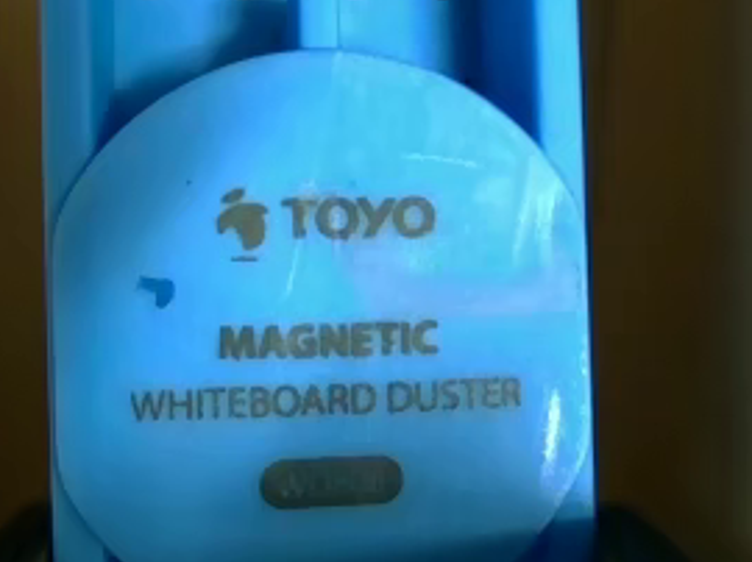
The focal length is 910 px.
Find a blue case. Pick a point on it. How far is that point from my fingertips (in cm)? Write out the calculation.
Where the fingertips would meet: pixel (308, 555), depth ~ 9.5 cm
Blue case: pixel (324, 399), depth ~ 7.8 cm
Forward = object depth - fingertip depth = 7.8 - 9.5 = -1.7 cm
Right of the fingertips ~ 0.2 cm
Down from the fingertips ~ -2.0 cm
Total distance = sqrt(forward**2 + right**2 + down**2) = sqrt((-1.7)**2 + 0.2**2 + (-2.0)**2) = 2.6 cm
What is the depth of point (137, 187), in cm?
7.7
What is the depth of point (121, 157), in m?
0.077
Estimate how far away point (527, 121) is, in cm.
8.3
